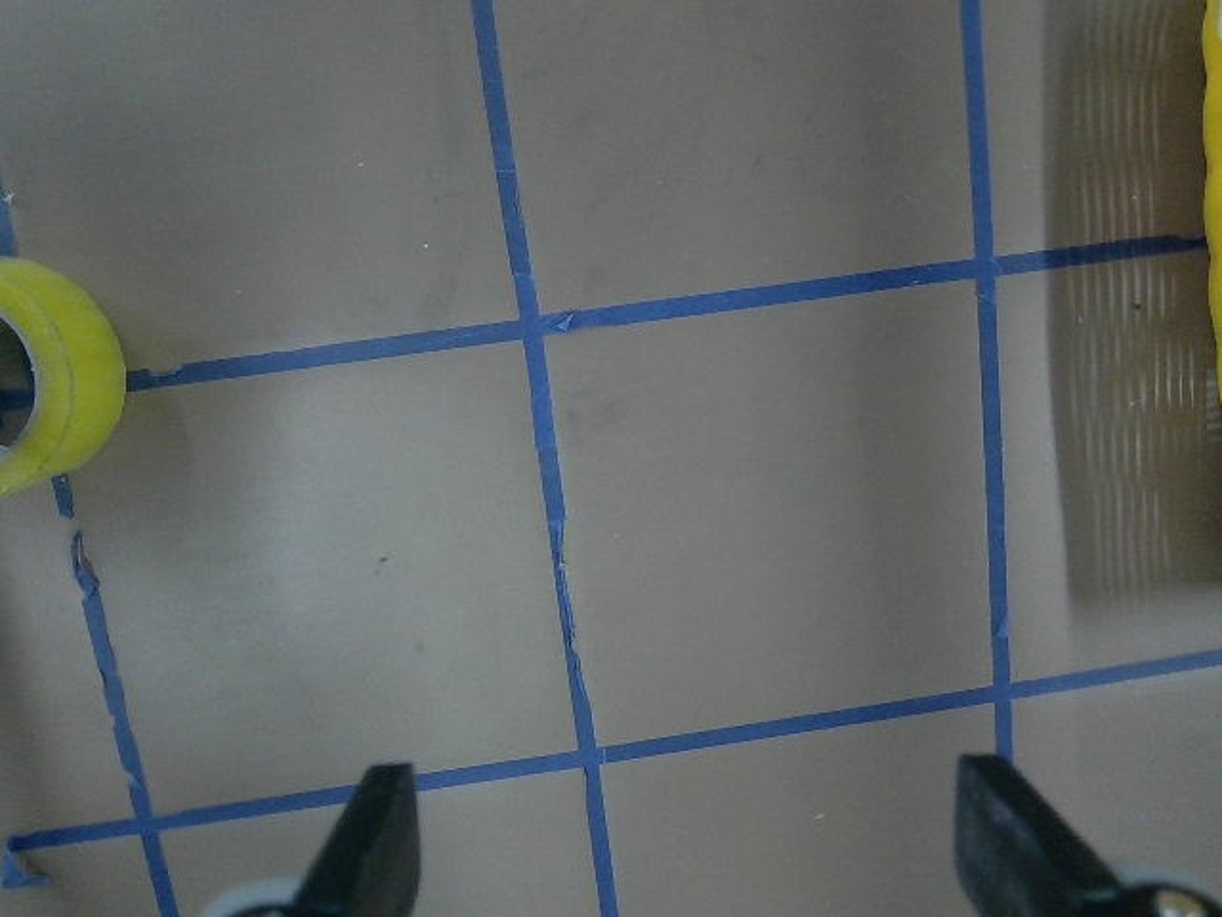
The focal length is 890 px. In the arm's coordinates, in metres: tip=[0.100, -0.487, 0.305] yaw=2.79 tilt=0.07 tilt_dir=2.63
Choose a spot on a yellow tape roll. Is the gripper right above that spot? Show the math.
Yellow tape roll: at (69, 342)
Where the gripper would land: (599, 496)
Error right in the image: about -0.238 m
Error up in the image: about 0.085 m
Image right, in the arm's axes = (cos(yaw), sin(yaw)) = (cos(2.79), sin(2.79)) = (-0.939, 0.344)
Image up, in the arm's axes = (-sin(yaw), cos(yaw)) = (-0.344, -0.939)
Move = error right * image right + error up * image up = -0.238 * (-0.939, 0.344) + 0.085 * (-0.344, -0.939) = (0.194, -0.162) m
Target = tip + move = (0.100, -0.487) + (0.194, -0.162) = (0.294, -0.649) m
Length of the move = sqrt(0.194^2 + (-0.162)^2) = 0.253 m
Lined up (within 0.02 m)? 0.253 >= 0.02, so no
